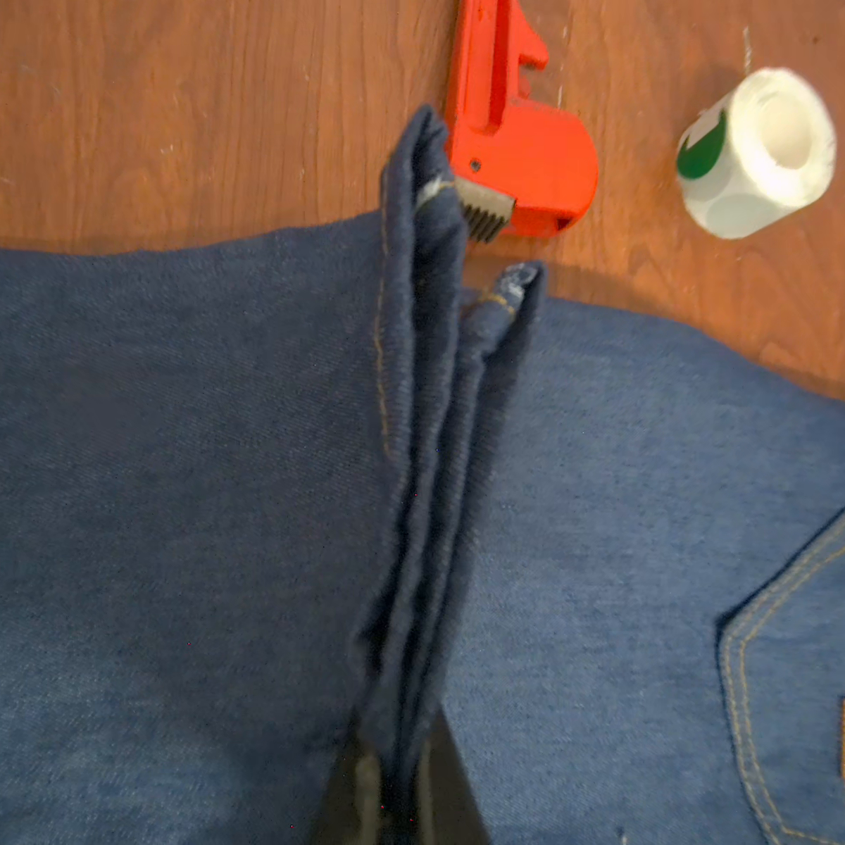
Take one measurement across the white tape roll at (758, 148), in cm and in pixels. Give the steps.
Real size ≈ 5.1 cm
Edges: (725, 95), (785, 215)
Apparent size = sqrt((785 - 725)^2 + (215 - 95)^2) = 134 px
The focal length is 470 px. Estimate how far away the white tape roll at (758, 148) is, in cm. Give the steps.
Distance from the camera = focal length * real size / apparent size = 470 * 5.1 / 134 = 17.9 cm
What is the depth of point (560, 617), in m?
0.161
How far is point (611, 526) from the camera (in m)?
0.163
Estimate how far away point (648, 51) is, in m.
0.216
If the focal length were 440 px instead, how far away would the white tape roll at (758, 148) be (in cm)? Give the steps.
Distance from the camera = focal length * real size / apparent size = 440 * 5.1 / 134 = 16.7 cm
